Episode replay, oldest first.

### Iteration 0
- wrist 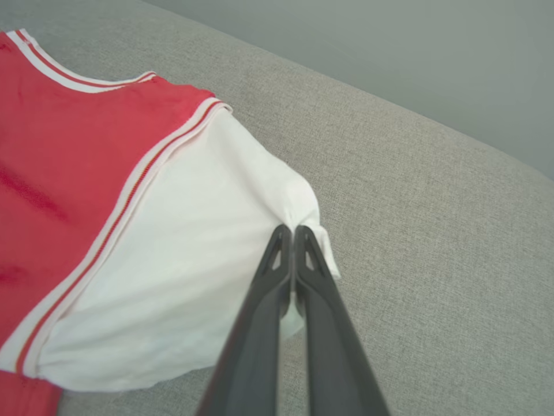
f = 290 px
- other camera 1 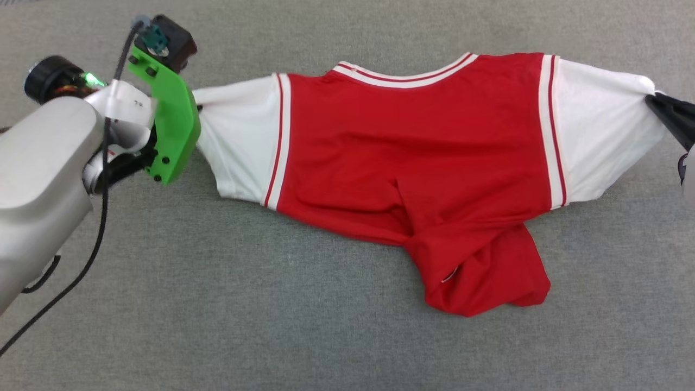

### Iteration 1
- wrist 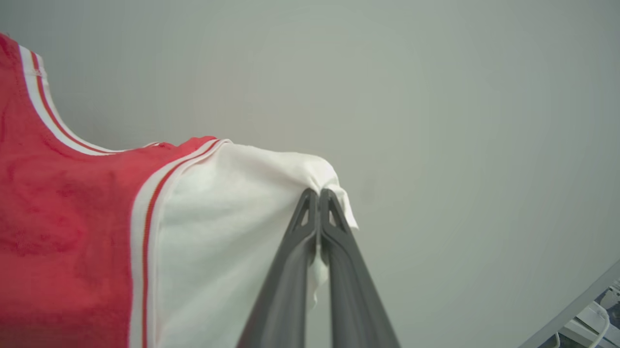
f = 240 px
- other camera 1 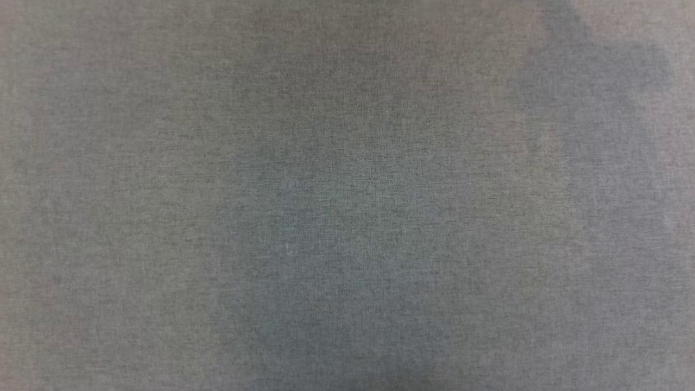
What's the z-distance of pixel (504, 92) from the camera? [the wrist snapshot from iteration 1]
Roughly 29.9 centimetres.
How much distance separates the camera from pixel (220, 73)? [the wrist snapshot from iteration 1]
Roughly 27.9 centimetres.
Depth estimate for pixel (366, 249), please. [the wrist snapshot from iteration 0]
Roughly 21.9 centimetres.
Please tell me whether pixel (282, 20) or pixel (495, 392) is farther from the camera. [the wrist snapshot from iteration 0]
Pixel (282, 20).
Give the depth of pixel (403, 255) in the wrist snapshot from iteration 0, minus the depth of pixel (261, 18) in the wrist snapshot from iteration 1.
-4.8 centimetres.
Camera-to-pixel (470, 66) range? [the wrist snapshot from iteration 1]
Roughly 29.3 centimetres.
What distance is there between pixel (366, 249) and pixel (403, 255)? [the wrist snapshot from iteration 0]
Roughly 3.1 centimetres.
